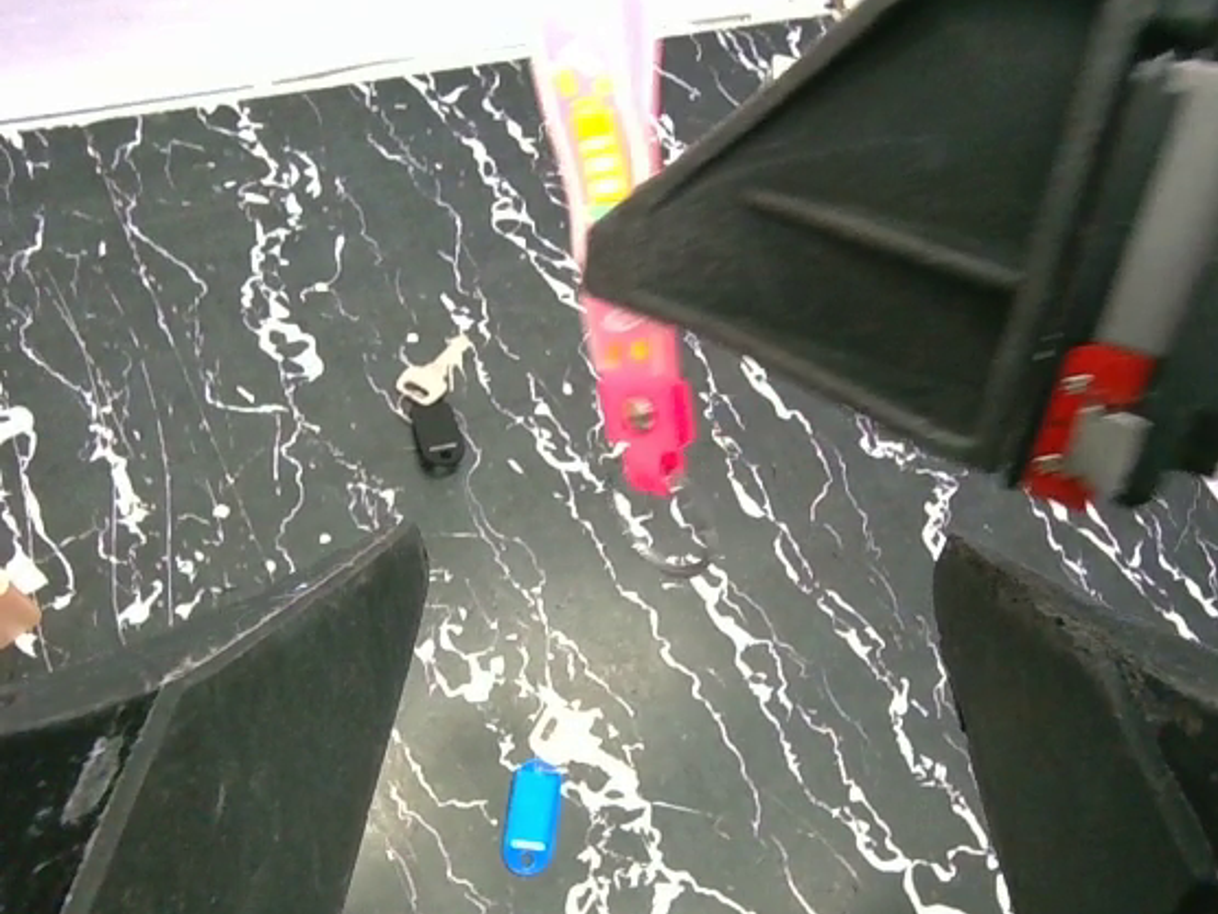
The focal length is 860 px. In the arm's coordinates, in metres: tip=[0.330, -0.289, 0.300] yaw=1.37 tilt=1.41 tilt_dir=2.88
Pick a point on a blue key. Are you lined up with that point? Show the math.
Blue key: at (537, 787)
Spot straight below the gripper: (471, 791)
Error right in the image ~ 0.028 m
Error up in the image ~ 0.002 m
Image right, in the arm's axes = (cos(yaw), sin(yaw)) = (cos(1.37), sin(1.37)) = (0.199, 0.980)
Image up, in the arm's axes = (-sin(yaw), cos(yaw)) = (-0.980, 0.199)
Move = error right * image right + error up * image up = 0.028 * (0.199, 0.980) + 0.002 * (-0.980, 0.199) = (0.004, 0.028) m
Target = tip + move = (0.330, -0.289) + (0.004, 0.028) = (0.334, -0.261) m
Distance to move = sqrt(0.004**2 + 0.028**2) = 0.028 m
Lined up (within 0.02 m)? 0.028 >= 0.02, so no
